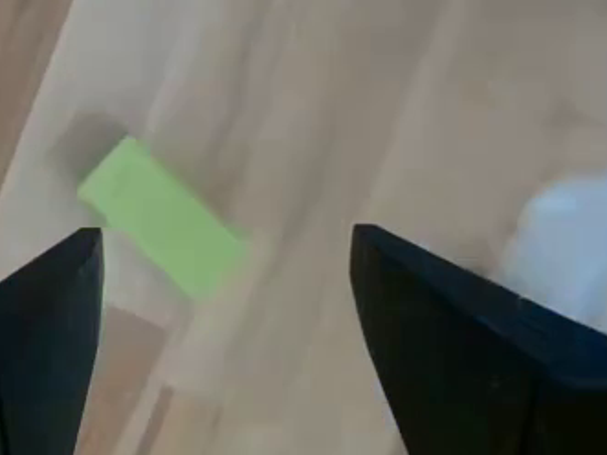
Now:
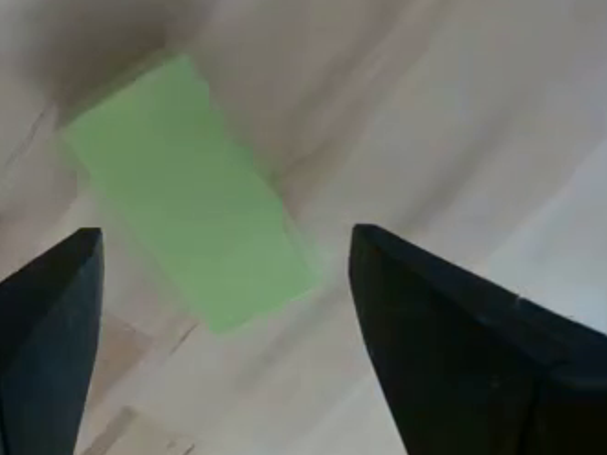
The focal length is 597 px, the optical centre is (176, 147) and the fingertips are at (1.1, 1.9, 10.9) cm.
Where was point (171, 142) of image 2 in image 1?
[139, 182]
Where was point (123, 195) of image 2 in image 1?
[126, 223]
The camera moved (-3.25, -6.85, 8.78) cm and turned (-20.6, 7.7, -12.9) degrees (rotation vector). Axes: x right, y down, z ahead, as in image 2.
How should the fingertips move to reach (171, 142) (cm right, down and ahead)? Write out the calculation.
Same point in image 1: (139, 182)
Lens distortion: small
Corrected for the turn = (139, 182) rotated by (20.6, -7.7, 12.9) degrees = (71, -58)
Parallax in y = -58 − 142 = -200 px
Pixels from centre = -58 − 147 = -205 px
Depth = (focal length × move down − pixels from centre × move ahead) / parallax = (597 × (-6.85) − (-205) × 8.78) / (-200) = (-4089.45 − (-1799.9)) / (-200) = -2289.55 / (-200) = 11.4 cm
Right of the camera = (x − centre x) × depth / focal length = (171 − 176) × 11.4 / 597 = -0.1 cm
Down from the camera = (y − centre y) × depth / focal length = (142 − 147) × 11.4 / 597 = -0.1 cm
Offset = (right, down, depth) − fingertips = (-0.1, -0.1, 11.4) − (1.1, 1.9, 10.9) = (-1.2, -2.0, 0.5) cm
Would the fingertips close on that exact spot? maybe
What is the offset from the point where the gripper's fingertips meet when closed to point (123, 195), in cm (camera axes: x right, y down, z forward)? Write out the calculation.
Same point in image 1: (126, 223)
Lens distortion: small
Corrected for the turn = (126, 223) rotated by (20.6, -7.7, 12.9) degrees = (50, -17)
Parallax in y = -17 − 195 = -212 px
Pixels from centre = -17 − 147 = -164 px
Depth = (focal length × move down − pixels from centre × move ahead) / parallax = (597 × (-6.85) − (-164) × 8.78) / (-212) = (-4089.45 − (-1439.92)) / (-212) = -2649.53 / (-212) = 12.5 cm
Right of the camera = (x − centre x) × depth / focal length = (123 − 176) × 12.5 / 597 = -1.1 cm
Down from the camera = (y − centre y) × depth / focal length = (195 − 147) × 12.5 / 597 = 1.0 cm
Offset = (right, down, depth) − fingertips = (-1.1, 1.0, 12.5) − (1.1, 1.9, 10.9) = (-2.2, -0.9, 1.6) cm
Would the fingertips close on that exact spot? no
